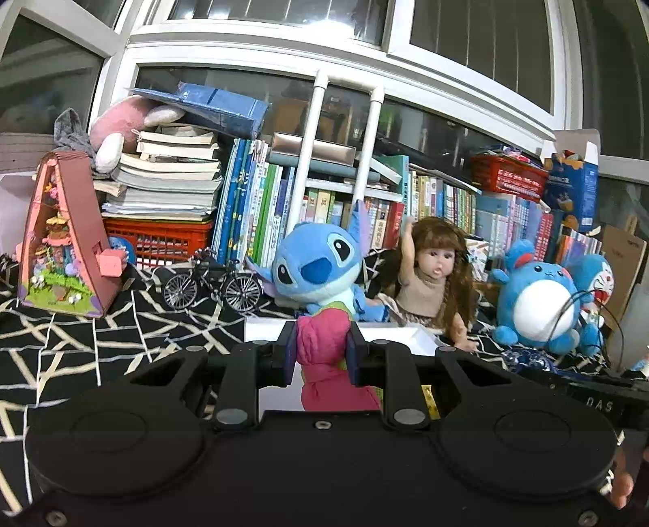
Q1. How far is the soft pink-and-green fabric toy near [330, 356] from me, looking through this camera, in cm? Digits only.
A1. 12.9

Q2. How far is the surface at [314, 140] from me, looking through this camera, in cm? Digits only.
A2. 56.1

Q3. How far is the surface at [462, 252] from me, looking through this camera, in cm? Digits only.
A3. 52.3

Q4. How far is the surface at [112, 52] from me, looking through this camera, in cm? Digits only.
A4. 50.6

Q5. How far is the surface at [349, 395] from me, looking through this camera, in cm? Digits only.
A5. 12.5

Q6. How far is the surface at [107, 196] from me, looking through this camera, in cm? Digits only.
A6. 44.6

